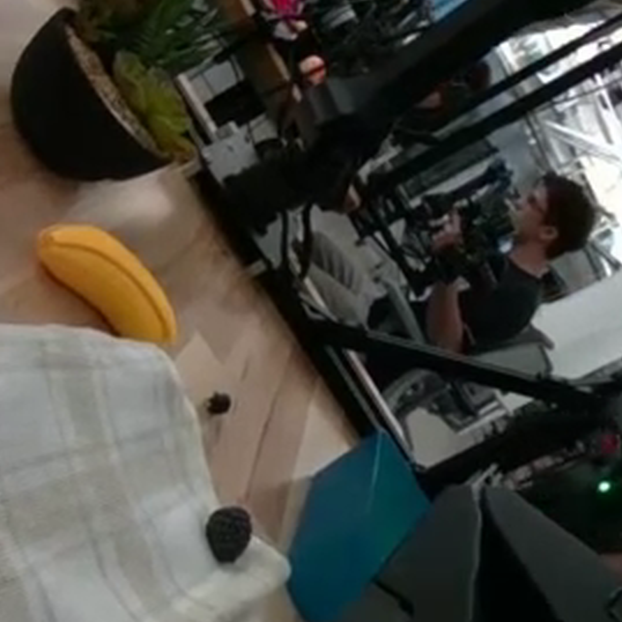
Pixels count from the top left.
Compared with the spot now at the image centre, does the banana slip out of the picture later or earlier when the camera turns left?
=> later
Which image direction, left or right, takes a centred tool toward the banana?
=> left
